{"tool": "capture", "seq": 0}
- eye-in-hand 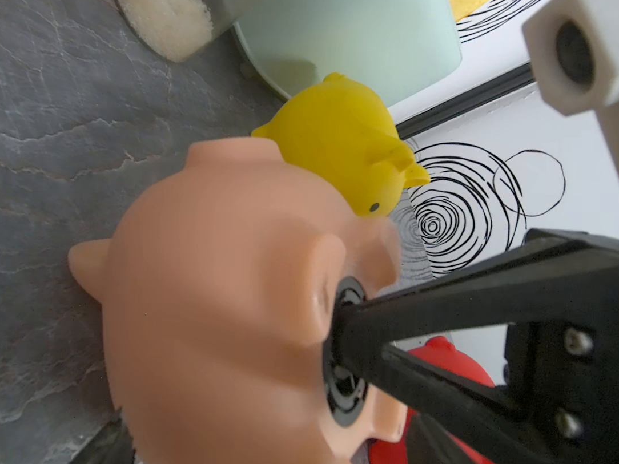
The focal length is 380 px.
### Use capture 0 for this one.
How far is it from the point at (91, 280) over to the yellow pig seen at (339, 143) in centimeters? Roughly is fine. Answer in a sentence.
The yellow pig seen at (339, 143) lies at a distance from the point at (91, 280) of about 18 centimetres.

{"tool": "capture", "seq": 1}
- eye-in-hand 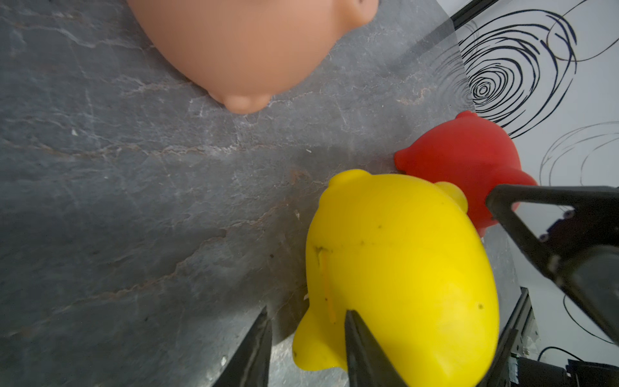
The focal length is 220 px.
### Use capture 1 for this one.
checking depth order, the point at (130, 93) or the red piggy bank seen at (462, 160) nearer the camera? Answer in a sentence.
Checking the point at (130, 93) against the red piggy bank seen at (462, 160), the one with less depth is the point at (130, 93).

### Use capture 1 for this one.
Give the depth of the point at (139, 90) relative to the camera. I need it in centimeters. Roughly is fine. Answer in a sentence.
From the look of it, the point at (139, 90) is 12 centimetres from the camera.

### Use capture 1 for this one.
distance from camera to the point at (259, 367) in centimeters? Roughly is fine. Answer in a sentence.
Relative to the camera, the point at (259, 367) sits at a depth of 7 centimetres.

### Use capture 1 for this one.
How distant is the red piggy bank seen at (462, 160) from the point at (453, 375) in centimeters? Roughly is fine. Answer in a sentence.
The red piggy bank seen at (462, 160) lies at a distance from the point at (453, 375) of about 18 centimetres.

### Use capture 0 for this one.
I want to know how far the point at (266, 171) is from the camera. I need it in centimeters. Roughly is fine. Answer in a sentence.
From the look of it, the point at (266, 171) is 13 centimetres from the camera.

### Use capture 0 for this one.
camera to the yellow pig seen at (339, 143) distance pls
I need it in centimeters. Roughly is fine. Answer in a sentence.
From the look of it, the yellow pig seen at (339, 143) is 26 centimetres from the camera.

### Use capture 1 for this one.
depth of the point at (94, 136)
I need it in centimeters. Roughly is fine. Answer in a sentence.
The z-distance from the camera to the point at (94, 136) is 10 centimetres.

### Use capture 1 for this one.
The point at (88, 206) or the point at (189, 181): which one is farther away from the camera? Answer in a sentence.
Seen from the camera, of the point at (88, 206) and the point at (189, 181) the further one is the point at (189, 181).

